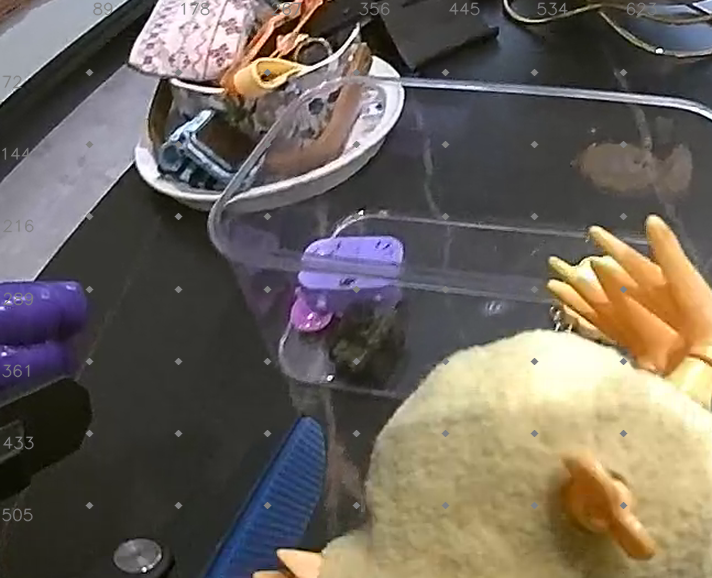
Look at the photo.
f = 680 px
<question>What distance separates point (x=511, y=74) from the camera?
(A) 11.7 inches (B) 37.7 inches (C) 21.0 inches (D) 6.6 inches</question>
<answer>C</answer>
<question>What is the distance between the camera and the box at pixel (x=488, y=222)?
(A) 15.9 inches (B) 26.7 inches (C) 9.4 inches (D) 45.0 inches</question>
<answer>A</answer>
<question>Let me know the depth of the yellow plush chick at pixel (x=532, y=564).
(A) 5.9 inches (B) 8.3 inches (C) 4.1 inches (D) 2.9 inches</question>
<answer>D</answer>
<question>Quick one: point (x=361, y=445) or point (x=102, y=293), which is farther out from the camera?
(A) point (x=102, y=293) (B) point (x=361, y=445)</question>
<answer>A</answer>
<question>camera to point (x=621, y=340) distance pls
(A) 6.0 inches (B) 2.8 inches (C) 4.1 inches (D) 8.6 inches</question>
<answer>C</answer>
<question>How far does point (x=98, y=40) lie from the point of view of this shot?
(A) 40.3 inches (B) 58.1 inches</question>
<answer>B</answer>
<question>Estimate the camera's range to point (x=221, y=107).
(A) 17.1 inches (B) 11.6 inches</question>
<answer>A</answer>
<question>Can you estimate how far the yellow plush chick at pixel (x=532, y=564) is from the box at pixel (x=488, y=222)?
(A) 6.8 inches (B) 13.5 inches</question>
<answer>B</answer>
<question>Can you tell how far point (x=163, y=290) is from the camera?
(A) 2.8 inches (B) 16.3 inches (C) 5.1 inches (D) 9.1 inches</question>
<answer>B</answer>
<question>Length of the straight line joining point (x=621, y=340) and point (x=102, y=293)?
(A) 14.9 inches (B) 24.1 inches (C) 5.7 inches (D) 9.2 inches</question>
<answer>A</answer>
